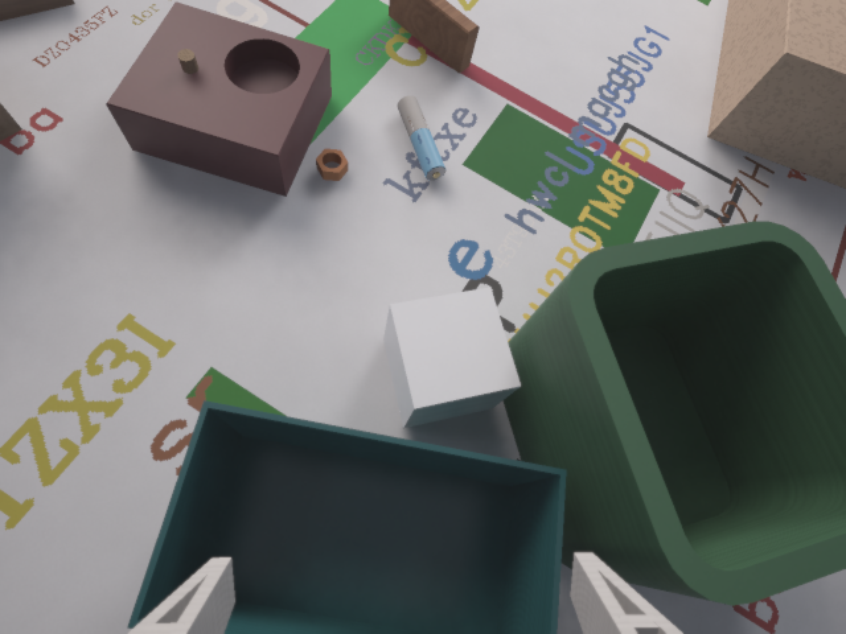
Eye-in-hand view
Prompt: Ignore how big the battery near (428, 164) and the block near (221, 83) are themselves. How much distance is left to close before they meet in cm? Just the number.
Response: 3.4

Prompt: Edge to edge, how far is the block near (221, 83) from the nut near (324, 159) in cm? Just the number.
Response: 0.7

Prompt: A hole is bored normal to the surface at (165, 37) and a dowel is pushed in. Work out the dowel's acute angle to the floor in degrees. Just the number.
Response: 90

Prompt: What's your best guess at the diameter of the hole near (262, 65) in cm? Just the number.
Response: 3.2

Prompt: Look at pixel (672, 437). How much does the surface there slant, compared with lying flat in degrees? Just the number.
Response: 0

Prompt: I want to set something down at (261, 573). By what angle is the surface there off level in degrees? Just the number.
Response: 0

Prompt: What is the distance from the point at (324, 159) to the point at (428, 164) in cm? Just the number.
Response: 4.9

